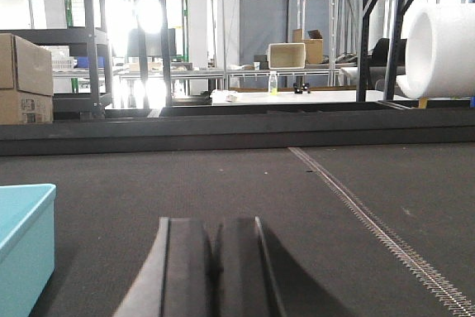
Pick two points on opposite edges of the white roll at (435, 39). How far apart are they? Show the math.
True size: about 26.3 cm
Opposite edges: (435, 4), (435, 97)
Size in the image = 97 - 4 = 93 px
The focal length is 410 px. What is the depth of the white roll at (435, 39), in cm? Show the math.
Distance from the camera = focal length * true size / size in the image = 410 * 26.3 / 93 = 115.9 cm
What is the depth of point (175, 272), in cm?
8.7
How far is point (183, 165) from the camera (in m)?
0.864
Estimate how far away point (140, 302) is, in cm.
8.0
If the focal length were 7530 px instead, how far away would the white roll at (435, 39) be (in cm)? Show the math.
Distance from the camera = focal length * true size / size in the image = 7530 * 26.3 / 93 = 2129.5 cm
